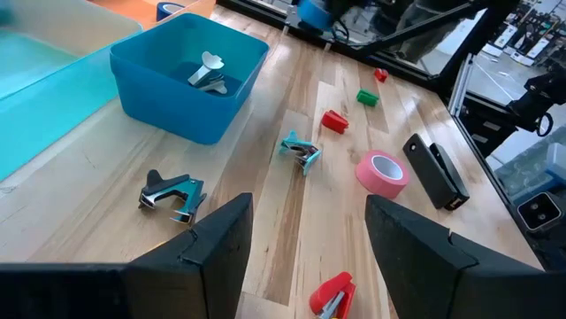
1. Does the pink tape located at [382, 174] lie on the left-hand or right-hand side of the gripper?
right
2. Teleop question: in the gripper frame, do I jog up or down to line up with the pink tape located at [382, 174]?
down
